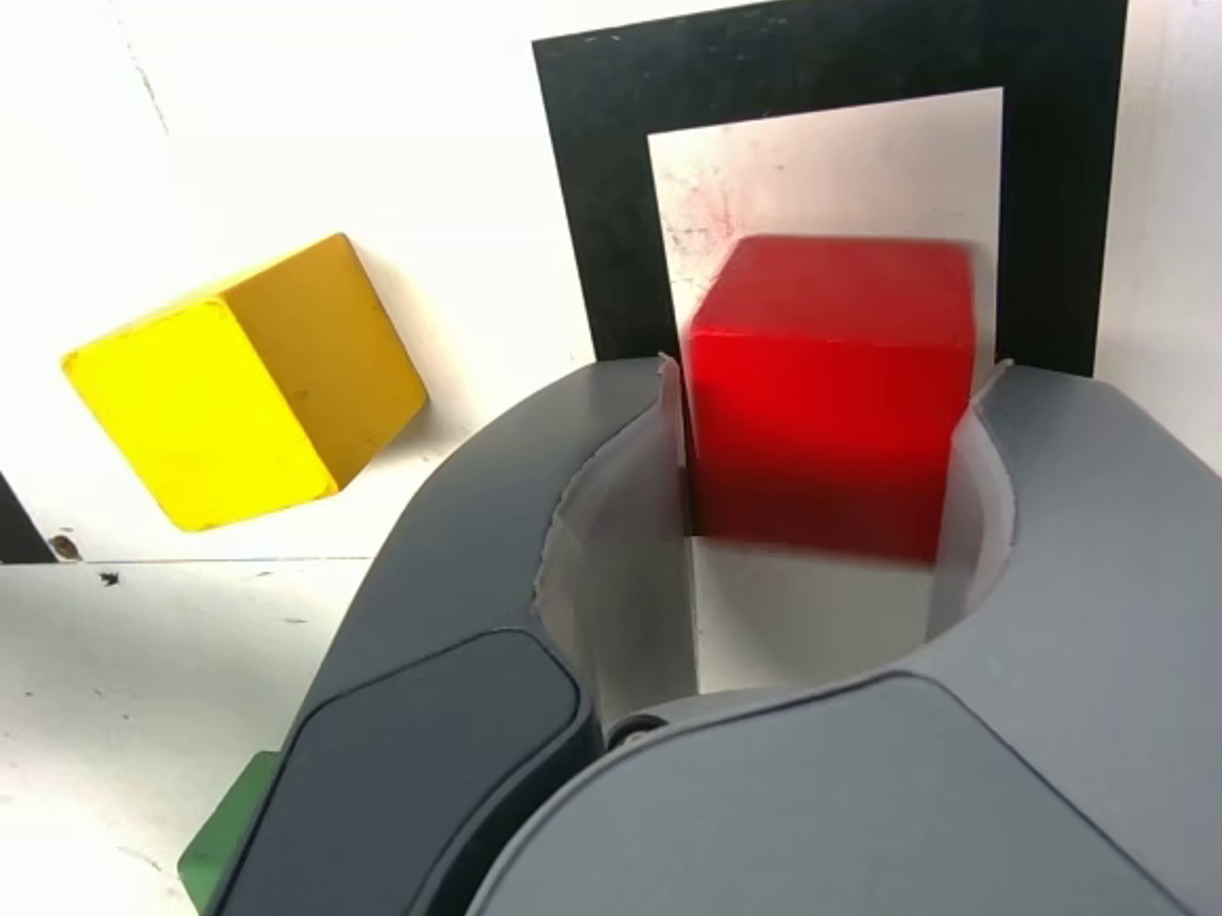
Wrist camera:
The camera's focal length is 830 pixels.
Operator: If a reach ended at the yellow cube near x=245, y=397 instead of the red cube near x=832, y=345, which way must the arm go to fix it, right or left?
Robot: right
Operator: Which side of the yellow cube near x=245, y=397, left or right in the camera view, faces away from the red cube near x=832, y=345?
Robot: left
